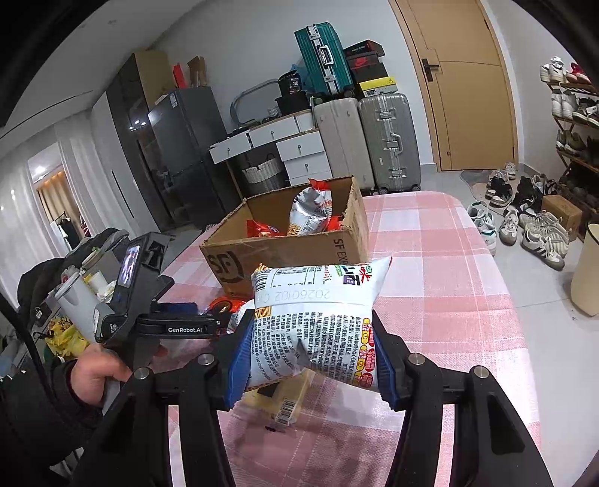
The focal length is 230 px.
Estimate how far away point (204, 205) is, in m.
2.127
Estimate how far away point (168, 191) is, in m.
2.254
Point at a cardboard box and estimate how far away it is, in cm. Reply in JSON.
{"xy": [234, 256], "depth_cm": 26.3}
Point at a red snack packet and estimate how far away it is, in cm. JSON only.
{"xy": [257, 229], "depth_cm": 34.0}
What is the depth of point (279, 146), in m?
1.582
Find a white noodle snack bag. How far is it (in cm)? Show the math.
Position in the image: (313, 321)
Endpoints: (254, 322), (371, 323)
Size in the image = √((371 - 254)² + (323 - 322)²) = 117 px
Actual size ≈ 5.2 cm
Distance from the camera = focal length · actual size / size in the image = 230 · 5.2 / 117 = 10.2 cm
